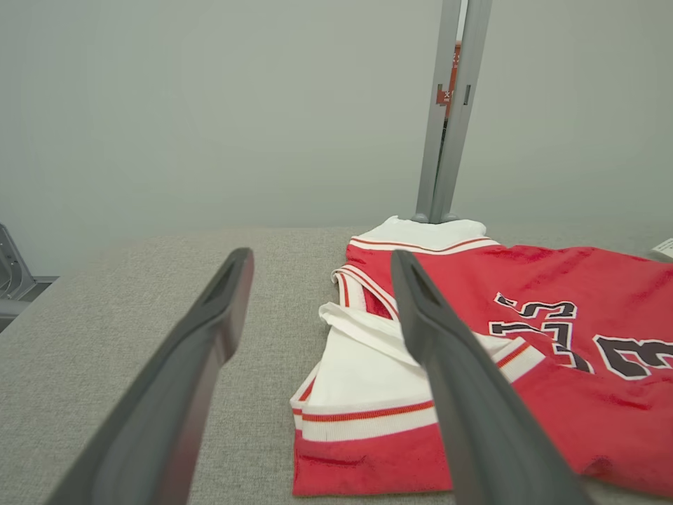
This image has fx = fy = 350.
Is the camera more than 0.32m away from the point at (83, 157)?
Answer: yes
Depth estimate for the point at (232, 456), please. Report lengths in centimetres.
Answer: Maybe 19.9cm.
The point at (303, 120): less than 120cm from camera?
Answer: yes
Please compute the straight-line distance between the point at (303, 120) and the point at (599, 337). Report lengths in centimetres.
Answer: Approximately 55.6cm.
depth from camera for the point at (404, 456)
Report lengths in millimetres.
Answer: Roughly 185mm from the viewpoint.
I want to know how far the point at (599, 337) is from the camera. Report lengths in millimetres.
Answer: Looks like 273mm.
